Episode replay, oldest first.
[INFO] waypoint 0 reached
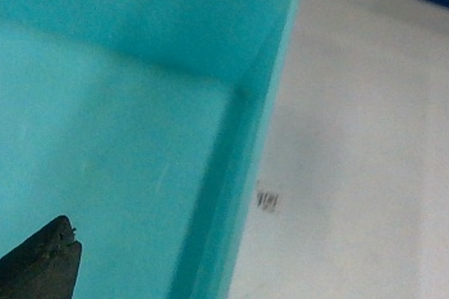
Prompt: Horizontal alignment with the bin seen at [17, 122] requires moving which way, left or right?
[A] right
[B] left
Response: [B]

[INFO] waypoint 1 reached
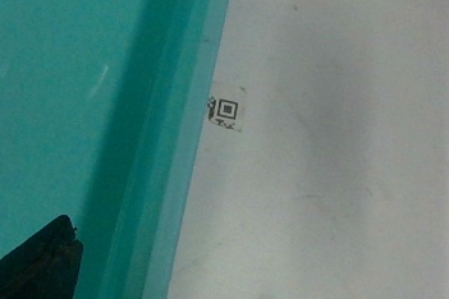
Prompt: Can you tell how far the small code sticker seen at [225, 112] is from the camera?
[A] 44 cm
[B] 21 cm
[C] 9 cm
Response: [B]

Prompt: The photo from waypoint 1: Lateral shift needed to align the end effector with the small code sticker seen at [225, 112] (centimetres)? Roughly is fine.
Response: left by 2 cm

